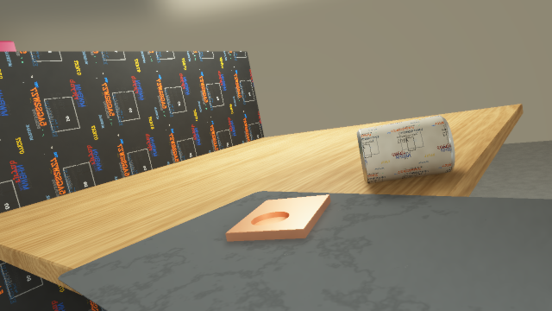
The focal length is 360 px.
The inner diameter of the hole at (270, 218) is 42 mm.
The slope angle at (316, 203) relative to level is 1 degree.
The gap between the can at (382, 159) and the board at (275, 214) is 61 mm.
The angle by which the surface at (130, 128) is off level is 90 degrees.
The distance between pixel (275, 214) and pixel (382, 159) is 152 mm.
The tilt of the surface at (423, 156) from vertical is 9 degrees.
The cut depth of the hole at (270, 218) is 6 mm.
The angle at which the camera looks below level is 7 degrees.
